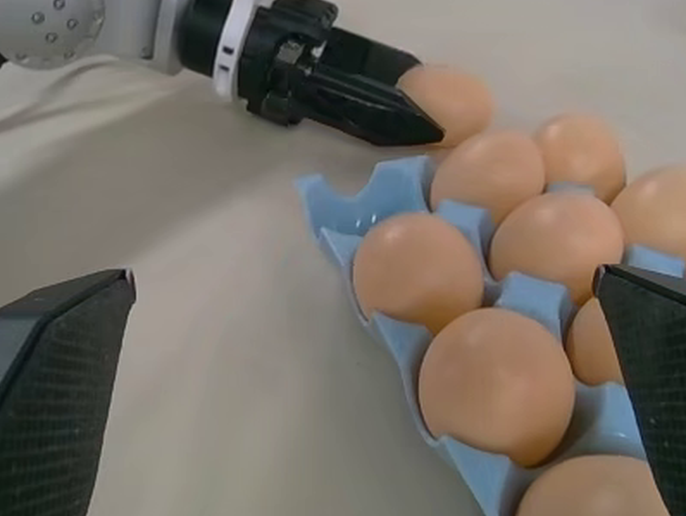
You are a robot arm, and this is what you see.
Which is at a greater distance from the camera, pixel (305, 301) or pixel (31, 207)? Pixel (31, 207)
Looking at this photo, what's the depth of pixel (540, 351)? Around 184 millimetres
For the log: distance between pixel (540, 351) and pixel (9, 468)? Around 147 millimetres
